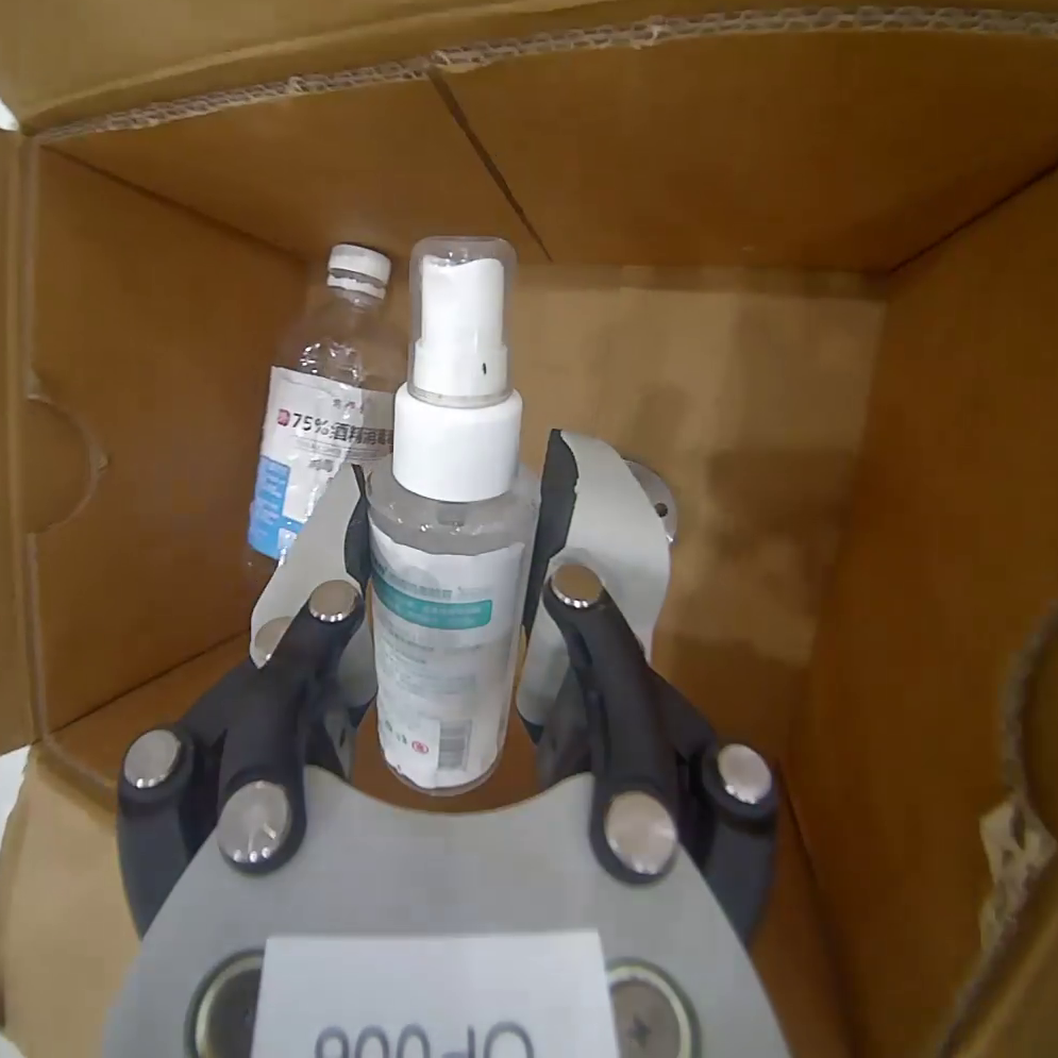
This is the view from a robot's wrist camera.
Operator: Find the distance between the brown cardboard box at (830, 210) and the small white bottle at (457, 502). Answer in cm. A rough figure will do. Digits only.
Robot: 15
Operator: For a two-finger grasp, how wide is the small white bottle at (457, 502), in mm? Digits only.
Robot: 34
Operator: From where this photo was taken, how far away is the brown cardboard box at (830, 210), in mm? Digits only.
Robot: 149
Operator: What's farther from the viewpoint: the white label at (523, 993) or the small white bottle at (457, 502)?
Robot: small white bottle
